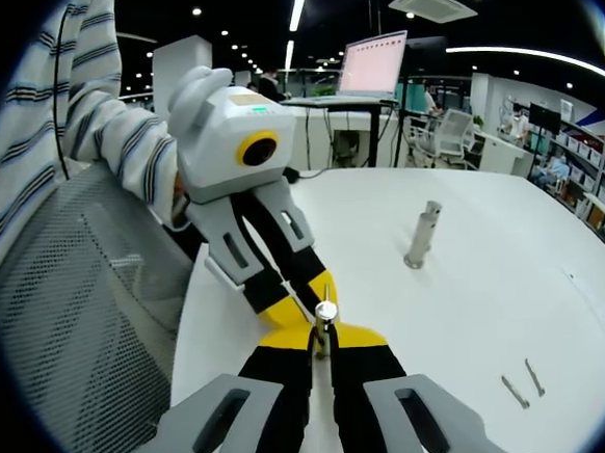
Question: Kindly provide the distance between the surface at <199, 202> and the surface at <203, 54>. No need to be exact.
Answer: Best guess: 4.67 m.

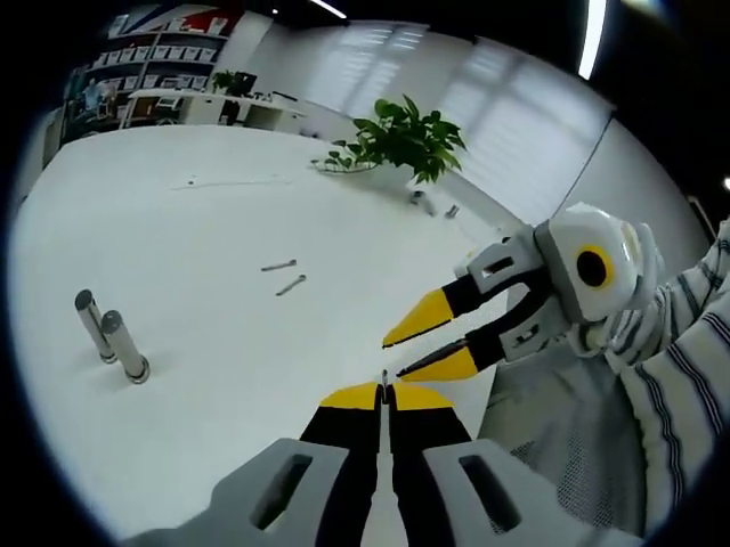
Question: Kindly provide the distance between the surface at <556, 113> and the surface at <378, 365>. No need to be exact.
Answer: Best guess: 2.79 m.

